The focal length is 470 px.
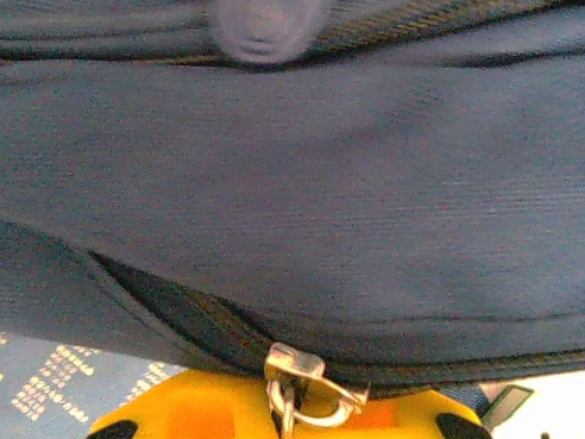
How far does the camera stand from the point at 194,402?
0.072 meters

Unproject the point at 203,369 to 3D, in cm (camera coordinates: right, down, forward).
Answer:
(-1.6, 2.6, 8.4)

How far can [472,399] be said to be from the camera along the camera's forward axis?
7.98 inches

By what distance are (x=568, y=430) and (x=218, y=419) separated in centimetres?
20.1

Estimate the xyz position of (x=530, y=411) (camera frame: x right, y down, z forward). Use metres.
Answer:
(0.101, 0.081, 0.205)

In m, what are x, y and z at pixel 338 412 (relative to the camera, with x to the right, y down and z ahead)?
(0.006, 0.027, 0.068)

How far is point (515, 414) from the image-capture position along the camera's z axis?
199mm

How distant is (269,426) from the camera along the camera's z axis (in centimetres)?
6.4

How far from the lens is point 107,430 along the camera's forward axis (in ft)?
0.205

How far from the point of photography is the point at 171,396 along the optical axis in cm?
7.1

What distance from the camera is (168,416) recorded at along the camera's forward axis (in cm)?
6.6

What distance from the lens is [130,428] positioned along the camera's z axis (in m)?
0.063

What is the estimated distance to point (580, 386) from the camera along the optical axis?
0.707 feet

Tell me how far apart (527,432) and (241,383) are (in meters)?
0.176
